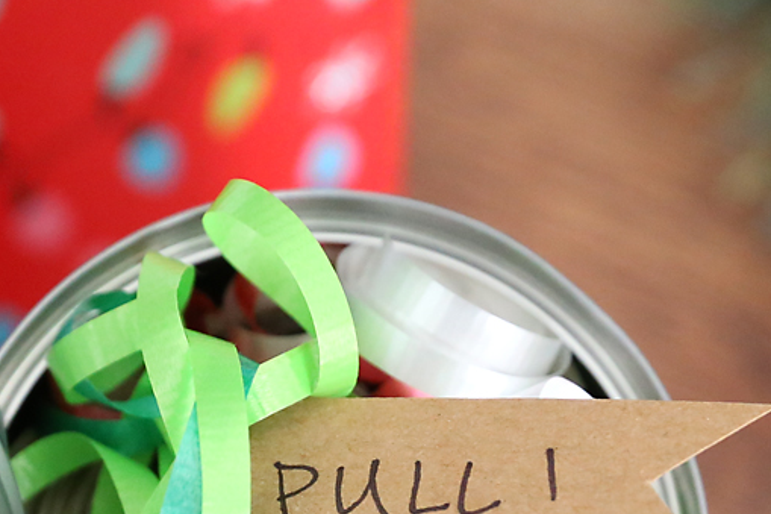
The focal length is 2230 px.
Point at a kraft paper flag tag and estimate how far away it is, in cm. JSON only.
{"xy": [479, 488], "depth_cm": 25.9}
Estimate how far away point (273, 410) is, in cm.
27.1
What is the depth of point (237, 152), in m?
0.365
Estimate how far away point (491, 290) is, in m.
0.292
